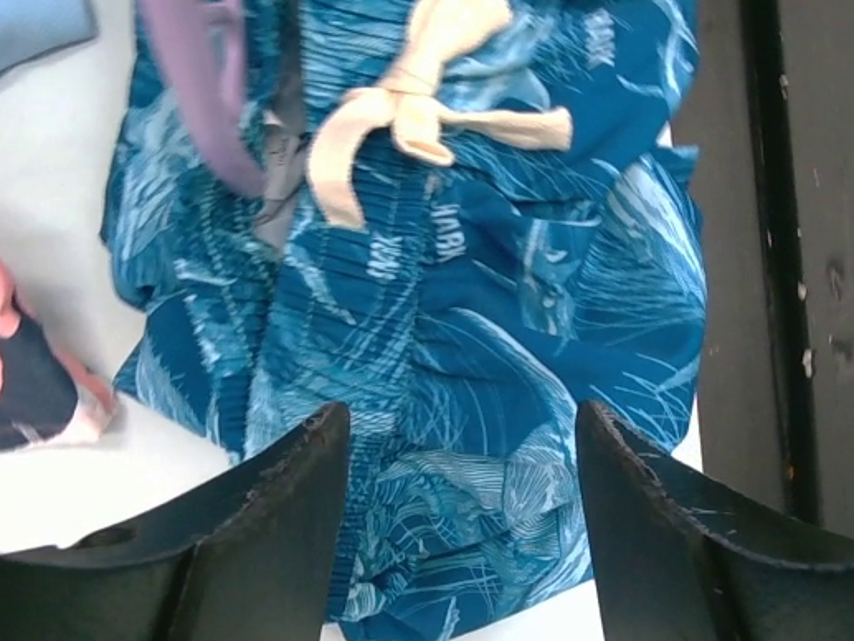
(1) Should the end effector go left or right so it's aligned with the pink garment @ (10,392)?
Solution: left
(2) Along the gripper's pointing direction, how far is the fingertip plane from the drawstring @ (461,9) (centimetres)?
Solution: 13
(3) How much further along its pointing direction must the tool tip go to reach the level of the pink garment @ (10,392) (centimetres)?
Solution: 6
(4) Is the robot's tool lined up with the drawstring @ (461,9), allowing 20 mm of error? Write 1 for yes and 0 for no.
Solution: 0
